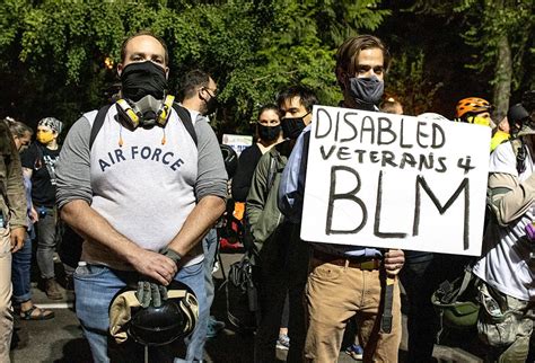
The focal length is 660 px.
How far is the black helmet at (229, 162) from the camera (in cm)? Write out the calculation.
Endpoints: (223, 144), (232, 179)
Real size ≈ 27.8 cm
Apparent size = √((232 - 223)² + (179 - 144)²) = 36 px
Depth = focal length · real size / apparent size = 660 · 27.8 / 36 = 509.7 cm
